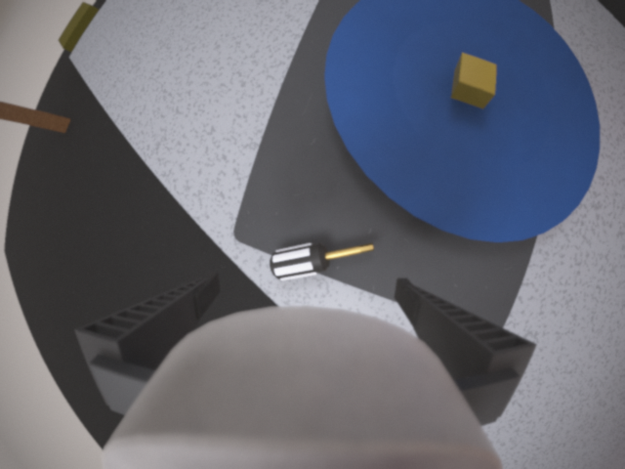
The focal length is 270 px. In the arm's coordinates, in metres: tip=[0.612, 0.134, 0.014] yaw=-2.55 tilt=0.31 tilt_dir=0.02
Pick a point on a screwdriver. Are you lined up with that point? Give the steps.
Screwdriver: at (308, 259)
Going straight down, the gripper lands at: (330, 267)
Gap right in the image ≈ -0.012 m
Gap up in the image ≈ 0.008 m
Image right, in the arm's axes = (cos(yaw), sin(yaw)) = (cos(-2.55), sin(-2.55)) = (-0.830, -0.558)
Image up, in the arm's axes = (-sin(yaw), cos(yaw)) = (0.558, -0.830)
Move = gap right × image right + gap up × image up = -0.012 × (-0.830, -0.558) + 0.008 × (0.558, -0.830) = (0.014, 0.000) m
Target = tip + move = (0.612, 0.134) + (0.014, 0.000) = (0.626, 0.134) m
Distance to move = √(0.014² + 0.000²) = 0.014 m
Lined up (within 0.02 m)? 0.014 < 0.02, so yes
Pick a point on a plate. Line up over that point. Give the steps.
Plate: at (456, 143)
Going straight down, the gripper lands at: (330, 267)
Gap right in the image ≈ 0.101 m
Gap up in the image ≈ 0.104 m
Image right, in the arm's axes = (cos(yaw), sin(yaw)) = (cos(-2.55), sin(-2.55)) = (-0.830, -0.558)
Image up, in the arm's axes = (-sin(yaw), cos(yaw)) = (0.558, -0.830)
Move = gap right × image right + gap up × image up = 0.101 × (-0.830, -0.558) + 0.104 × (0.558, -0.830) = (-0.026, -0.143) m
Target = tip + move = (0.612, 0.134) + (-0.026, -0.143) = (0.586, -0.009) m
Distance to move = √((-0.026)² + (-0.143)²) = 0.145 m
Lined up already (within 0.02 m)? 0.145 ≥ 0.02, so no
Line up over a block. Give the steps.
Block: at (474, 81)
Going straight down, the gripper lands at: (330, 267)
Gap right in the image ≈ 0.112 m
Gap up in the image ≈ 0.147 m
Image right, in the arm's axes = (cos(yaw), sin(yaw)) = (cos(-2.55), sin(-2.55)) = (-0.830, -0.558)
Image up, in the arm's axes = (-sin(yaw), cos(yaw)) = (0.558, -0.830)
Move = gap right × image right + gap up × image up = 0.112 × (-0.830, -0.558) + 0.147 × (0.558, -0.830) = (-0.011, -0.185) m
Target = tip + move = (0.612, 0.134) + (-0.011, -0.185) = (0.601, -0.051) m
Distance to move = √((-0.011)² + (-0.185)²) = 0.185 m
Lined up already (within 0.02 m)? 0.185 ≥ 0.02, so no
